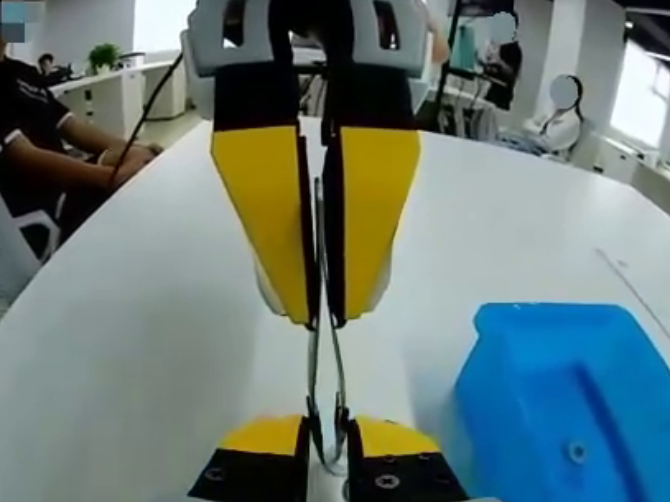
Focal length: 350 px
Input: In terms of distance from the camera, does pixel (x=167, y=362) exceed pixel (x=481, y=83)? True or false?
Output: false
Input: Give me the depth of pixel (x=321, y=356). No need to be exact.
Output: Roughly 184 mm from the viewpoint.
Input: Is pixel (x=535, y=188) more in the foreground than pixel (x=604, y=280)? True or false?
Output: false
